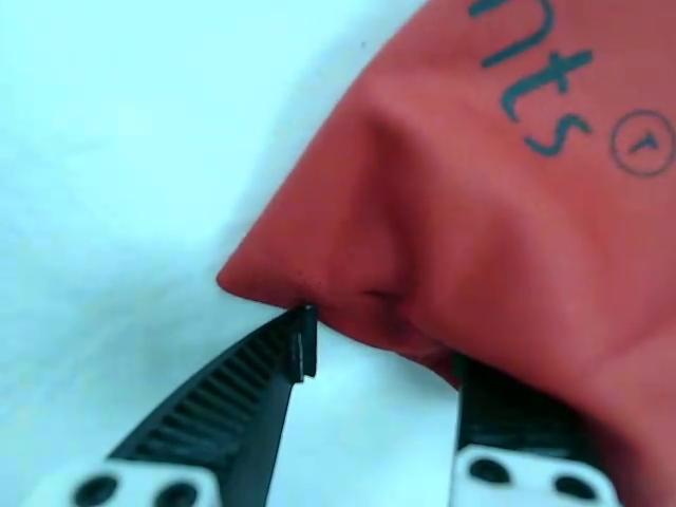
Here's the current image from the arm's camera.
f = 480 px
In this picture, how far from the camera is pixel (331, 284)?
11.6 centimeters
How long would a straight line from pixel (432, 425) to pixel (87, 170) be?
11.4 centimeters
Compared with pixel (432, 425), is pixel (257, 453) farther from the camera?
no
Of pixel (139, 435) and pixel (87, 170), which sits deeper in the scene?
pixel (87, 170)
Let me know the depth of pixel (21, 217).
11.1 centimeters
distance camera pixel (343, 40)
9.6 centimeters
